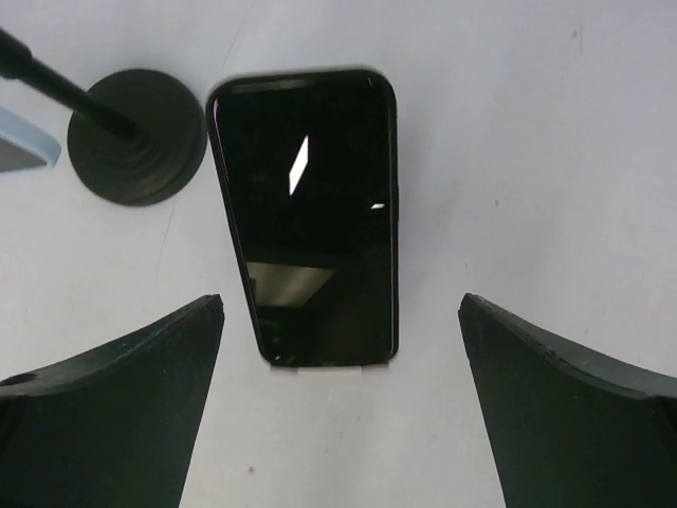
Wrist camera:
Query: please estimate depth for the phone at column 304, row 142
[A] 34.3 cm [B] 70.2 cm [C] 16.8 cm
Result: [C] 16.8 cm
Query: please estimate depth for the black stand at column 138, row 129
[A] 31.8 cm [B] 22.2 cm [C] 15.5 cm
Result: [A] 31.8 cm
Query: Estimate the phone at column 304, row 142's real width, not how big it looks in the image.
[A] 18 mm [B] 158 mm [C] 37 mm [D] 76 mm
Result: [D] 76 mm
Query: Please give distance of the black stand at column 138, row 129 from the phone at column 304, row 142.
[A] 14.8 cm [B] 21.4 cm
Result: [B] 21.4 cm
